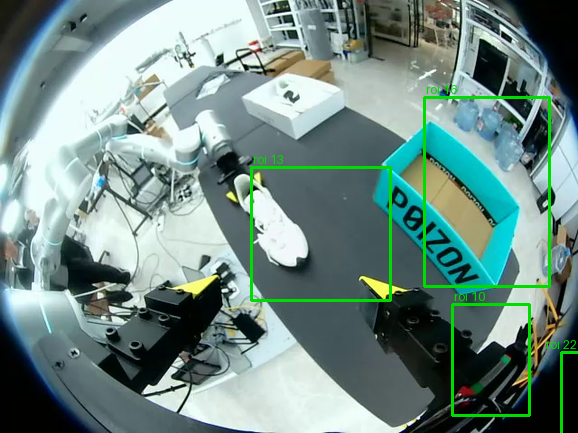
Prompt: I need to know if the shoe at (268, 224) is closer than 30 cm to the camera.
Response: No.

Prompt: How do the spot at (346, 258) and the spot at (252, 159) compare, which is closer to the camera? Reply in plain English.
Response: I'd say the spot at (346, 258).

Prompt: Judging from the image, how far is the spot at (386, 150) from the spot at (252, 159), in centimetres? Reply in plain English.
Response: Straight line: 46.1 cm.

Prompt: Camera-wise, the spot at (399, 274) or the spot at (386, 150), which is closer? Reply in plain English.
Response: Looks like the spot at (399, 274).

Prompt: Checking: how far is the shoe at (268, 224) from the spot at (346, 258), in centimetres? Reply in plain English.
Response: About 21.7 cm.

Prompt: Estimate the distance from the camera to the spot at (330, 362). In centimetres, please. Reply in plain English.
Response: Maybe 36.0 cm.

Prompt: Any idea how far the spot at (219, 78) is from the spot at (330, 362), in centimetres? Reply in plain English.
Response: Estimated: 184.6 cm.

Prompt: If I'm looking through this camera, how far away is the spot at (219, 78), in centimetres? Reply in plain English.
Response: Depth: 121.5 cm.

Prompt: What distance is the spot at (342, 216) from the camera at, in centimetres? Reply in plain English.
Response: The depth is 52.2 cm.

